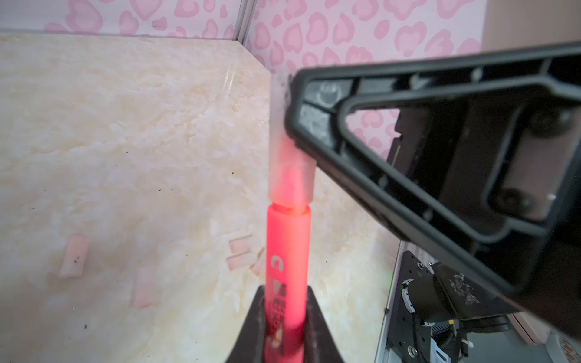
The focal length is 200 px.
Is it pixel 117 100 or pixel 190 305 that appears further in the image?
pixel 117 100

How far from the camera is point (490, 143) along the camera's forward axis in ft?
0.203

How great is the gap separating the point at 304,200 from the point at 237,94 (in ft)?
1.591

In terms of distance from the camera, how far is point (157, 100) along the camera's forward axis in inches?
14.52

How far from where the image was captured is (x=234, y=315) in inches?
9.45

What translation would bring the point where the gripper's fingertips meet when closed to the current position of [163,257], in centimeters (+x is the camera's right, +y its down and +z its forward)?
(-14.0, 3.3, 14.6)

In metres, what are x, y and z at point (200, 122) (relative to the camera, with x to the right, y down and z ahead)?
(-0.157, -0.104, 0.386)

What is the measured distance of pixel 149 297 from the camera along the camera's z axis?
0.215 metres

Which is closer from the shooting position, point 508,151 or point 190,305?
point 508,151

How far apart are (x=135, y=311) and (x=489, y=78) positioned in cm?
29.3

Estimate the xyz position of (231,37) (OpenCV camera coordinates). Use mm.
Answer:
(-171, -447, 674)

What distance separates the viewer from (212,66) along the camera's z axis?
510 mm

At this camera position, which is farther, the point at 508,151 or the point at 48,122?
the point at 48,122

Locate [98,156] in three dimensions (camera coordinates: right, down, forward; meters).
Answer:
(-0.244, -0.031, 0.270)

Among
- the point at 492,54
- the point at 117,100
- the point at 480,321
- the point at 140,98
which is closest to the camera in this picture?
the point at 492,54

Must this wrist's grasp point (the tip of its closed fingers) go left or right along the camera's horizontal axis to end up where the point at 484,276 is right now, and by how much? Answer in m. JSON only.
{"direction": "right", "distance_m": 0.058}

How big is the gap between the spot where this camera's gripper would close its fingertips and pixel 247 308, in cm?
18.8

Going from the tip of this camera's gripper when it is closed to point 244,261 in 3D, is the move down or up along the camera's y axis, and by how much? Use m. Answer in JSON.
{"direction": "down", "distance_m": 0.053}

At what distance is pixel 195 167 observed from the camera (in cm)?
32.7

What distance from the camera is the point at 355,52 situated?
54.4cm

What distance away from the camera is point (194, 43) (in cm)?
53.2

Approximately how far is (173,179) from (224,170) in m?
0.079

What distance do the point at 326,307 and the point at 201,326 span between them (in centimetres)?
17.1

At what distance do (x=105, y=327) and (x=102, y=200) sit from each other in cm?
12.9

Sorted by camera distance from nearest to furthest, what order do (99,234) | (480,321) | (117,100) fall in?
(99,234) < (480,321) < (117,100)

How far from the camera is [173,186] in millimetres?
293

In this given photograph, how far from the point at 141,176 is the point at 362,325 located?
14.93 inches
